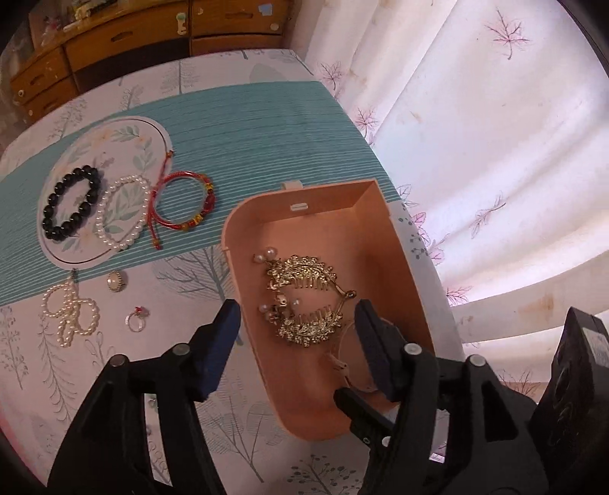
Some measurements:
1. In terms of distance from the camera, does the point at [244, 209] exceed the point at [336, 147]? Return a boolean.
false
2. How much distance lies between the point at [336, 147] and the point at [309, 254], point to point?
0.143m
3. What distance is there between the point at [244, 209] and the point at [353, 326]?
0.124m
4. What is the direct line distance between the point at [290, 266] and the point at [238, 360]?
0.088m
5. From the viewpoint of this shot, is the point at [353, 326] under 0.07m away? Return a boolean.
false
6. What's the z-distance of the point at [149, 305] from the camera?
0.158m
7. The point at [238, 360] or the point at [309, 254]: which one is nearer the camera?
the point at [238, 360]
